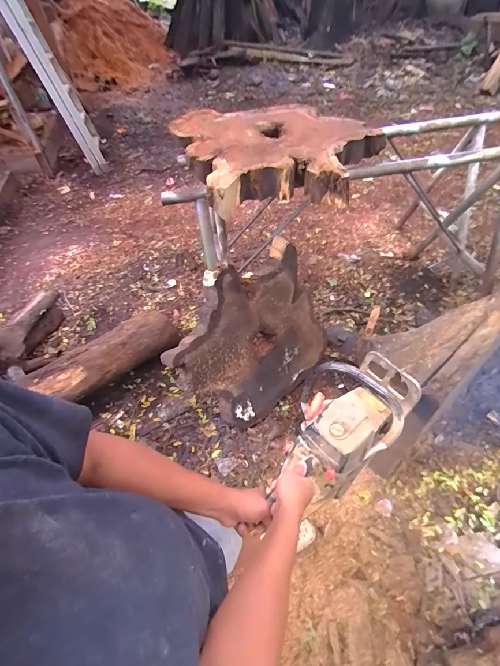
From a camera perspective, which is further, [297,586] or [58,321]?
[58,321]

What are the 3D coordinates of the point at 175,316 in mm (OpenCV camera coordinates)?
(-427, -94, 1889)

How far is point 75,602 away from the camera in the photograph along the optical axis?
22.0 centimetres

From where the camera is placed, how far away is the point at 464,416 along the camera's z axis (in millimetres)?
1437

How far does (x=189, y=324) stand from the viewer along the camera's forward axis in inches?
72.62

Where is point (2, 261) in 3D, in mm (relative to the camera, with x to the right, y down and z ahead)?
(-1554, -448, 2077)

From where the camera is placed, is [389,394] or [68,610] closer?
[68,610]

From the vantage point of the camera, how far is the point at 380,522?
3.913ft

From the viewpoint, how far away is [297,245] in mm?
2218

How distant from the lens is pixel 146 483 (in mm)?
454

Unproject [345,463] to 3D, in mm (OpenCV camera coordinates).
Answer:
(186, 255, 643)

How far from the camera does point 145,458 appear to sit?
0.46m

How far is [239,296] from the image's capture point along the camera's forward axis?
128.9 cm

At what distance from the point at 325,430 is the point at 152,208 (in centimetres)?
233.6

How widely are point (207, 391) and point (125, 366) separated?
45.7 cm

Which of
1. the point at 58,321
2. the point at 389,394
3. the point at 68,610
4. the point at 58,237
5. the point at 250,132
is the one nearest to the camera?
the point at 68,610

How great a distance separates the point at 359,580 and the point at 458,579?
0.31m

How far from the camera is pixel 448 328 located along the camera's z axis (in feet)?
3.85

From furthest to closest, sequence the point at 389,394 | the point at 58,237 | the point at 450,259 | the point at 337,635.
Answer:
the point at 58,237 → the point at 450,259 → the point at 337,635 → the point at 389,394

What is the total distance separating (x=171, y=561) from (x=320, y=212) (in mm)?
2402

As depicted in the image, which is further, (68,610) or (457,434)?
(457,434)

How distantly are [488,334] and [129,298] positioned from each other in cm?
174.7

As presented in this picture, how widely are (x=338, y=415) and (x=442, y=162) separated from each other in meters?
1.19
